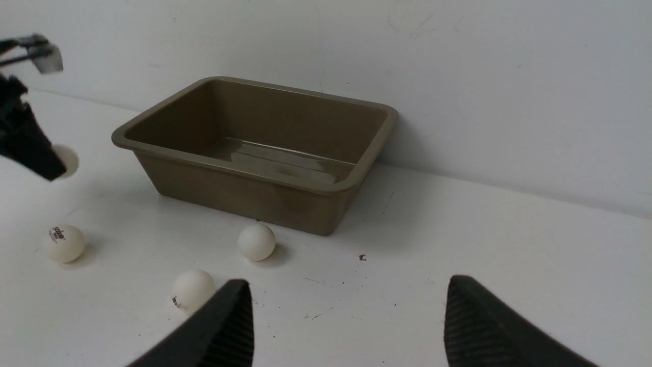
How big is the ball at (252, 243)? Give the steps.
Physical size ~ 3.9 cm
Endpoints: (239, 248), (274, 236)
Size in the image = sqrt((274 - 239)**2 + (248 - 236)**2) = 37 px
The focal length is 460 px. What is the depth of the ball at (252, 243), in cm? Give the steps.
Depth = focal length * physical size / size in the image = 460 * 3.9 / 37 = 48.5 cm
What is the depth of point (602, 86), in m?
0.542
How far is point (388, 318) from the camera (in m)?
0.453
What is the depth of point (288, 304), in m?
0.465
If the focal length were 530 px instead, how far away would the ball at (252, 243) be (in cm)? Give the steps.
Depth = focal length * physical size / size in the image = 530 * 3.9 / 37 = 55.9 cm
